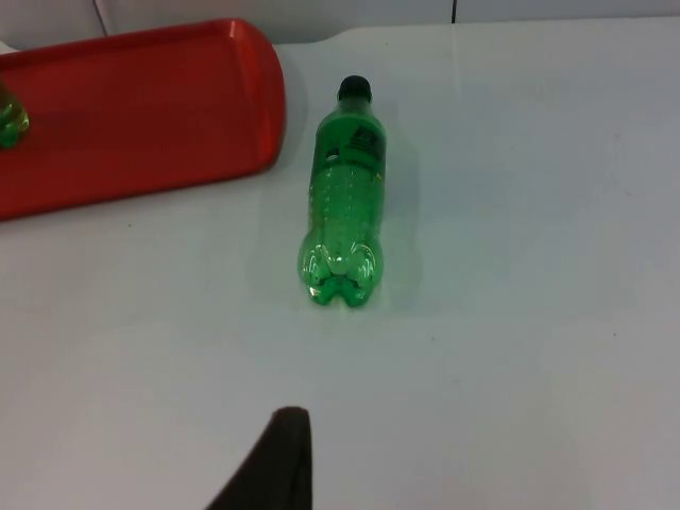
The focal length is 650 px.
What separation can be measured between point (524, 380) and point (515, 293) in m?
0.075

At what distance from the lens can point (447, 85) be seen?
65.8 centimetres

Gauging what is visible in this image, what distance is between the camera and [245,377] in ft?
1.481

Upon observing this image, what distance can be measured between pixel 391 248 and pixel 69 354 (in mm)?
255

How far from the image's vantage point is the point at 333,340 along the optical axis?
46.7 cm

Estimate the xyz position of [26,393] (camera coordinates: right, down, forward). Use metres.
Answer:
(-0.217, 0.083, 0.453)

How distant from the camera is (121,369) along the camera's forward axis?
1.513ft

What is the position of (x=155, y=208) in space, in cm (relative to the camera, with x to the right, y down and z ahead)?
(-15.9, -5.6, 56.5)

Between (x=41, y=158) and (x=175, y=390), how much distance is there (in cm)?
29.9

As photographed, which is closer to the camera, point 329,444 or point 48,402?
point 329,444

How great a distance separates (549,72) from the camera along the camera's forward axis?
66.2cm

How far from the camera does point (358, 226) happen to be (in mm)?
471

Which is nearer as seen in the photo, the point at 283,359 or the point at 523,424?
the point at 523,424

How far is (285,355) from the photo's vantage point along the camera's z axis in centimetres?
46.1

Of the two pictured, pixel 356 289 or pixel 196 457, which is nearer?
pixel 196 457

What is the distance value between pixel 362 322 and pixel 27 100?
44.7cm

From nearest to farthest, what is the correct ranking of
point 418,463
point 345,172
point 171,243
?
point 418,463, point 345,172, point 171,243

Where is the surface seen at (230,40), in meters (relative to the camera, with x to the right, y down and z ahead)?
(-0.120, -0.258, 0.721)

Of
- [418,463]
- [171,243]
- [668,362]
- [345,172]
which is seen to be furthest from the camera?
[171,243]

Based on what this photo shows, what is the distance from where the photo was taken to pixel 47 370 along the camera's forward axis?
1.523 feet

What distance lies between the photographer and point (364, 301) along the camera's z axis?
0.480 metres

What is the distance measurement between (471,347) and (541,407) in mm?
61

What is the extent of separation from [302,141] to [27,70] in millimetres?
333
